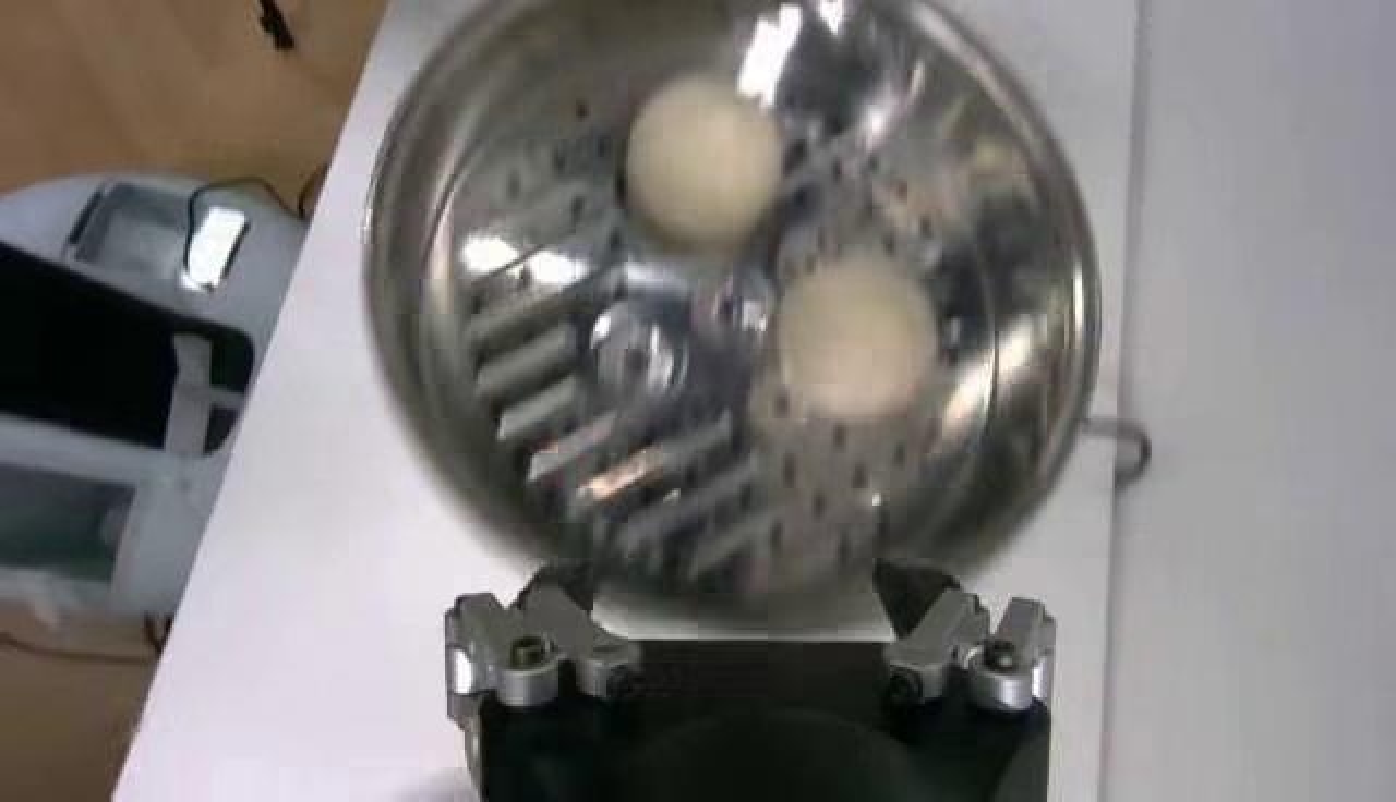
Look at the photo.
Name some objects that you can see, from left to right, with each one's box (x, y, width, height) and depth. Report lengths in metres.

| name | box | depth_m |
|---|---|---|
| white plastic machine | [0, 174, 305, 438] | 0.831 |
| silver metal steamer pot | [364, 0, 735, 608] | 0.337 |
| white round bun | [626, 74, 157, 177] | 0.330 |
| white round bun | [777, 255, 161, 168] | 0.322 |

